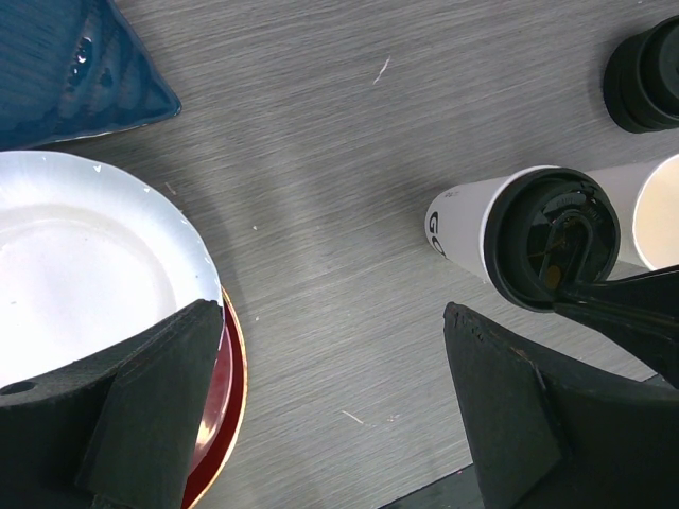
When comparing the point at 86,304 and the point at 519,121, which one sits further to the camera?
the point at 519,121

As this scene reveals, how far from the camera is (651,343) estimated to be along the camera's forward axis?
0.170 m

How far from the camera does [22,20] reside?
0.259m

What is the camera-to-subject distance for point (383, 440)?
37.9cm

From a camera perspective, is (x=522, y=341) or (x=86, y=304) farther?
(x=86, y=304)

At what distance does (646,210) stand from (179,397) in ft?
0.993

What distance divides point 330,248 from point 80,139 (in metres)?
0.195

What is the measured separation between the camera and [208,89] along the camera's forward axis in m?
0.300

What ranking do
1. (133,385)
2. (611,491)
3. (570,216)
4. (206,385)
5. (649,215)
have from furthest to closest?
(649,215), (570,216), (206,385), (133,385), (611,491)

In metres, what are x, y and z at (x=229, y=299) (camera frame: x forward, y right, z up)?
(0.301, -0.080, -0.031)

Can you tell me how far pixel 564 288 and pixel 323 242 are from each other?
17.8 centimetres

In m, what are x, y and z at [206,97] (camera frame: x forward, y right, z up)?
(0.301, -0.097, 0.116)

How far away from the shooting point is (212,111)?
30.3 cm

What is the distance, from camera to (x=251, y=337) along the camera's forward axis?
0.335 metres

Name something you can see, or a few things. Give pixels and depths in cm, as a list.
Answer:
- black sip lid (552, 239): 23.5 cm
- white paper cup (464, 228): 27.3 cm

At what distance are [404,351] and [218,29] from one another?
296 mm

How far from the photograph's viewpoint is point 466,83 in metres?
0.346

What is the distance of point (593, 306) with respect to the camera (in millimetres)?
211
